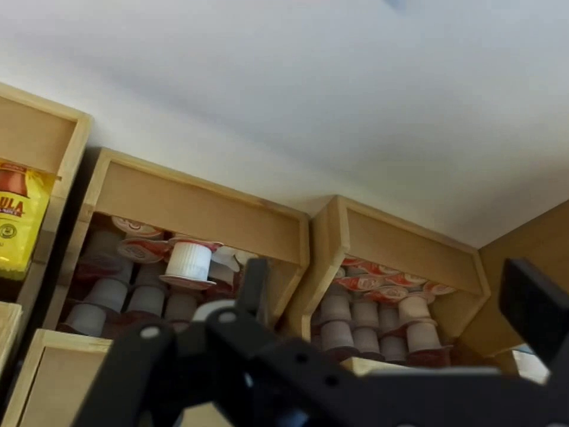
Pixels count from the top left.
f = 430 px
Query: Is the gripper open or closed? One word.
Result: Open
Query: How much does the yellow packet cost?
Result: Can't tell from the photo.
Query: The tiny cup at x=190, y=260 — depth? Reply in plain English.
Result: Close to 31.2 cm.
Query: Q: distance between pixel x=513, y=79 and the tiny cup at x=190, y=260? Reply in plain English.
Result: Around 24.1 cm, point to point.
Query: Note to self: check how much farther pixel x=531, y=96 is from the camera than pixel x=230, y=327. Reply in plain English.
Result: 15.8 cm behind.
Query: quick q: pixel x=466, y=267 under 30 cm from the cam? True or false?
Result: false
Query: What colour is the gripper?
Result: The gripper is black.
